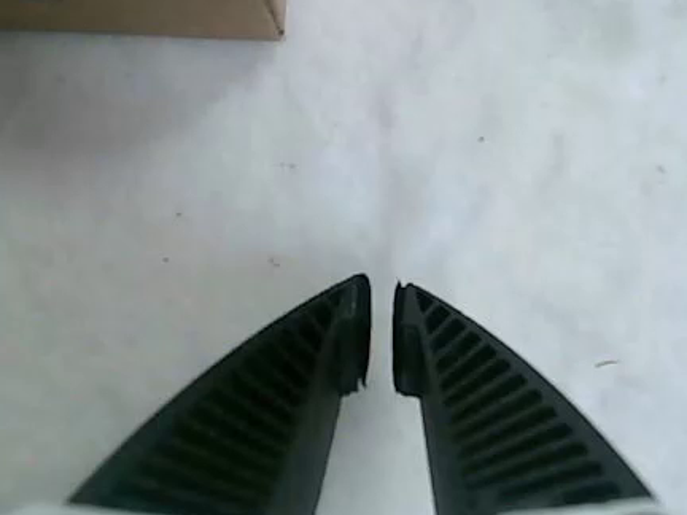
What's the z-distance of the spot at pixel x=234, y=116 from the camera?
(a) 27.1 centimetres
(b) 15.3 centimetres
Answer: (b) 15.3 centimetres
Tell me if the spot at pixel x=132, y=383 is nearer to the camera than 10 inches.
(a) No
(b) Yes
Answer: (b) Yes
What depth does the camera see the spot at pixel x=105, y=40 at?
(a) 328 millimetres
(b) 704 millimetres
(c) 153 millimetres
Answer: (c) 153 millimetres
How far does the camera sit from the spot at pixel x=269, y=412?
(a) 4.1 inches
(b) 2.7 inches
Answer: (a) 4.1 inches
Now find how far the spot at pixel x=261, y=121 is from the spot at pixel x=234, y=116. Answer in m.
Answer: 0.006 metres
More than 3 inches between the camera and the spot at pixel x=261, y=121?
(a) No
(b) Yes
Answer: (b) Yes
